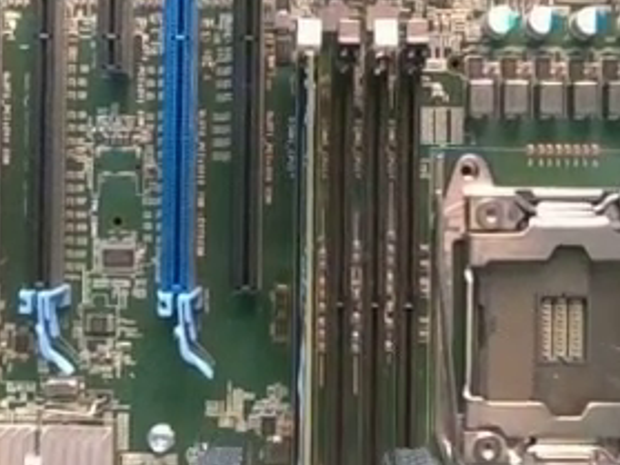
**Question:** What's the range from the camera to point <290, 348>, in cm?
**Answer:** 27.6 cm

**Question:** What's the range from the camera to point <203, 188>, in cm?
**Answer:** 27.1 cm

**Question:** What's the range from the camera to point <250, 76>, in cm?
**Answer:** 26.2 cm

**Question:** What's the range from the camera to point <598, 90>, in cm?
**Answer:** 26.9 cm

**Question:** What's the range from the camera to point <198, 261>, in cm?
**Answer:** 27.3 cm

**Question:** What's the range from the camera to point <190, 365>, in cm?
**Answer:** 27.6 cm

